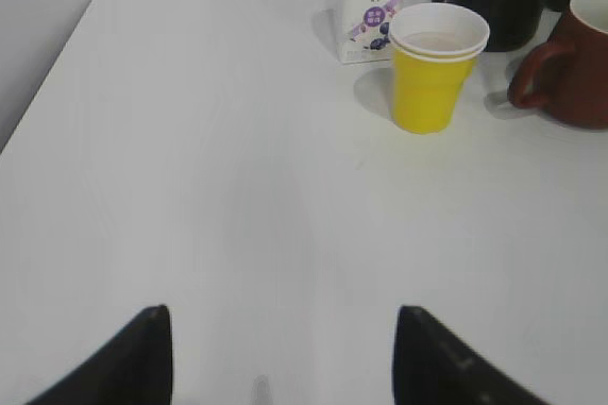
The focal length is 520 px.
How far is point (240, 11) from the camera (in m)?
0.595
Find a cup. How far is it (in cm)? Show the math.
Location: (439, 39)
Opposite edges: (438, 3), (438, 131)
Size in pixels = 131 - 3 = 128 px
True size ≈ 10.0 cm
Depth = focal length × true size / size in pixels = 520 × 10.0 / 128 = 40.6 cm
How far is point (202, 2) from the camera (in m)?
0.614
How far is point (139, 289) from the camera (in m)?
0.343
